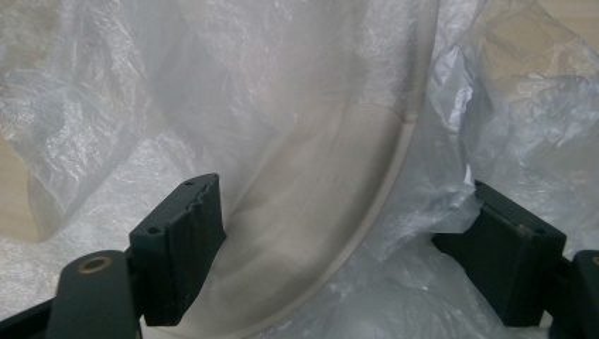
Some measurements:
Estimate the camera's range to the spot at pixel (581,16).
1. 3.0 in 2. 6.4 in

2

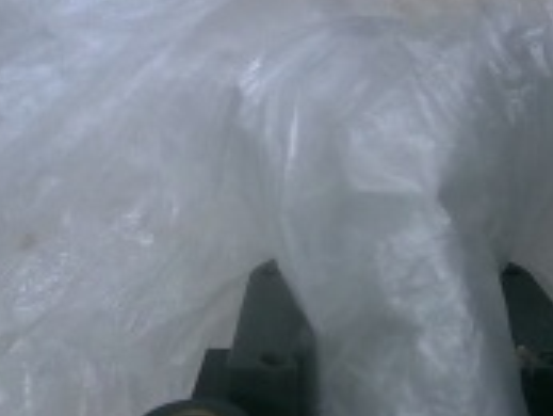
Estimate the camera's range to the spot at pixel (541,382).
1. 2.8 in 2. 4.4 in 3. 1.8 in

1

